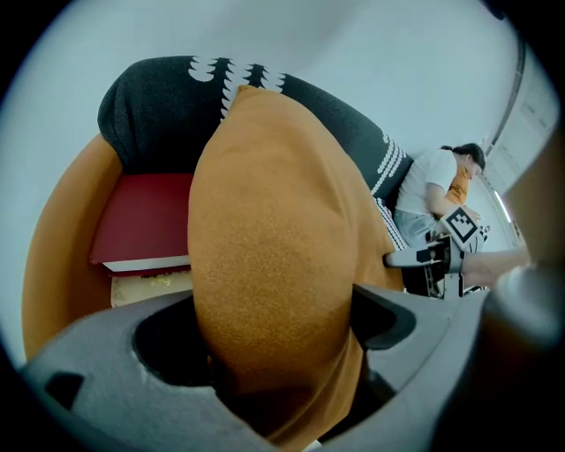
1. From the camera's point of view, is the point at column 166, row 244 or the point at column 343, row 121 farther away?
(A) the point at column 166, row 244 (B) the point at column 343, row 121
B
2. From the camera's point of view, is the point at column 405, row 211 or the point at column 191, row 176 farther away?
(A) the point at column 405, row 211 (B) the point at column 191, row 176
A
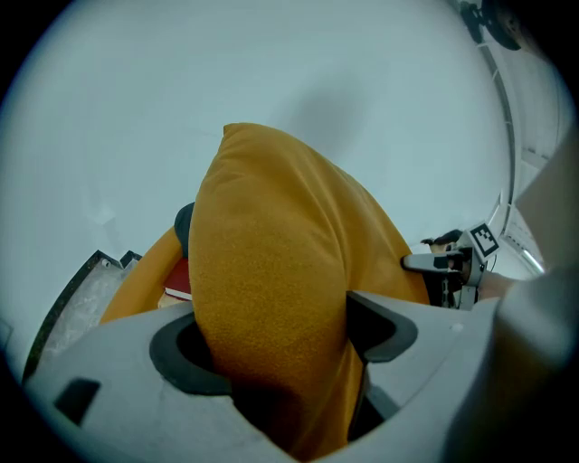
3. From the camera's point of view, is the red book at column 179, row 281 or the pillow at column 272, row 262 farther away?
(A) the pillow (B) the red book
B
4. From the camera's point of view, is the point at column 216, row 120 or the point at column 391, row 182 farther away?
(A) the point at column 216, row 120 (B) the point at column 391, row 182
B
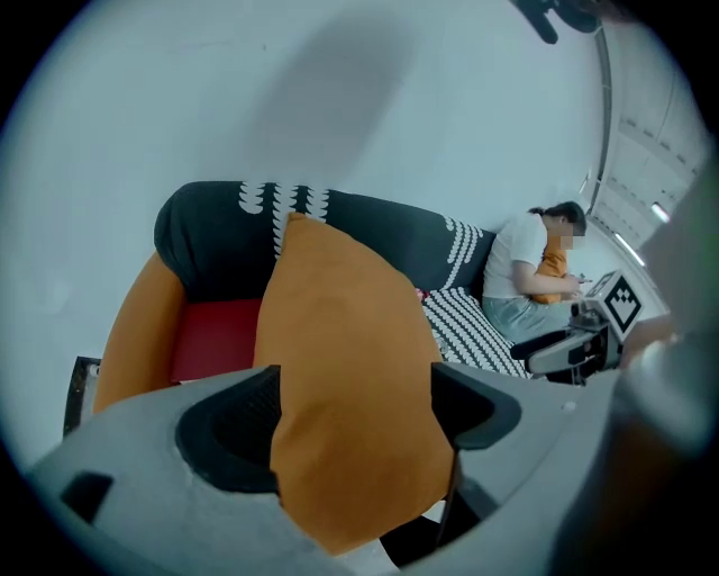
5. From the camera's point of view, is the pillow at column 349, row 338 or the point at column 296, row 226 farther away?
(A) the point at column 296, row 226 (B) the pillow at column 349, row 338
A
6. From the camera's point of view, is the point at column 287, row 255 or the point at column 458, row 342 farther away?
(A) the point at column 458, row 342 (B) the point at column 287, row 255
A
